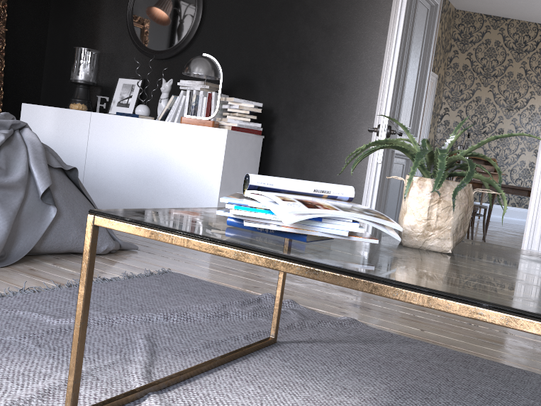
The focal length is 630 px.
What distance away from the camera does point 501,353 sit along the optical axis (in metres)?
2.90

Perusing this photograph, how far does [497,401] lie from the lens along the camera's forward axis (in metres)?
2.24

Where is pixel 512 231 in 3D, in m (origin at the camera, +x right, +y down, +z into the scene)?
(3.99, 0.47, 10.37)

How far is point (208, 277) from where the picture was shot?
3628mm

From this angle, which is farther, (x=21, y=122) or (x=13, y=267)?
(x=21, y=122)

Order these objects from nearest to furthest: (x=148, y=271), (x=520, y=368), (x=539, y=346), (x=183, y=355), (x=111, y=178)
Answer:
(x=183, y=355) → (x=520, y=368) → (x=539, y=346) → (x=148, y=271) → (x=111, y=178)

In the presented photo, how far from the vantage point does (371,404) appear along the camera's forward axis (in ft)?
6.71

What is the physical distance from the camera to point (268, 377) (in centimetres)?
215

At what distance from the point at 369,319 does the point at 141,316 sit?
1.20 metres

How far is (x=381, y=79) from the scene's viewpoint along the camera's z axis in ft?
16.2

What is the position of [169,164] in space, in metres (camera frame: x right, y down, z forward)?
(-0.83, -0.32, 5.17)

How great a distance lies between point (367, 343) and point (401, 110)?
106 inches

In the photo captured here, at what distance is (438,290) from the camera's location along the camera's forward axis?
1139 millimetres

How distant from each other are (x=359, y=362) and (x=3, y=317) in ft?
4.51

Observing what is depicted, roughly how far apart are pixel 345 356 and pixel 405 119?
314cm

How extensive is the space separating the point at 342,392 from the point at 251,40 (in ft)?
13.2

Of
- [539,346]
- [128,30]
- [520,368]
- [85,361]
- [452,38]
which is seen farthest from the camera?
[452,38]

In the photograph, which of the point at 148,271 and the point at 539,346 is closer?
the point at 539,346

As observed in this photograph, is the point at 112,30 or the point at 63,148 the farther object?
the point at 112,30

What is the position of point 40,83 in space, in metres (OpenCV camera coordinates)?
(-2.50, -1.30, 6.84)

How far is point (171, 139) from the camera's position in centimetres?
516

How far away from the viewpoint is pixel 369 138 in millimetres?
5006

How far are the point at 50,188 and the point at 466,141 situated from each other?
9646mm
